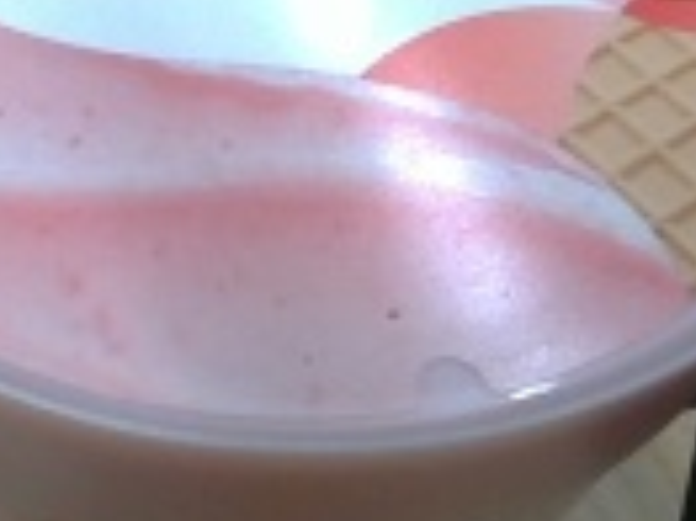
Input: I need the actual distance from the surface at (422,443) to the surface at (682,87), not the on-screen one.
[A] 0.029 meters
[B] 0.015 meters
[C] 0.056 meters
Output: A
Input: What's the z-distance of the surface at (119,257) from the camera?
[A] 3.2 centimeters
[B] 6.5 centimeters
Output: B
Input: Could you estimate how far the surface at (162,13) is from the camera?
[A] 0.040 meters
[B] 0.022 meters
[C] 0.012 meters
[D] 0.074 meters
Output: D
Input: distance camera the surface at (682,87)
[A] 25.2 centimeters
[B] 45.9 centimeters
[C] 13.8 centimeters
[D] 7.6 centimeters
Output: D
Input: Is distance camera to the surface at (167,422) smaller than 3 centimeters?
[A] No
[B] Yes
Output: A
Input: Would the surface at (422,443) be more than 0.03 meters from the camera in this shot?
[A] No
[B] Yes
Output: B
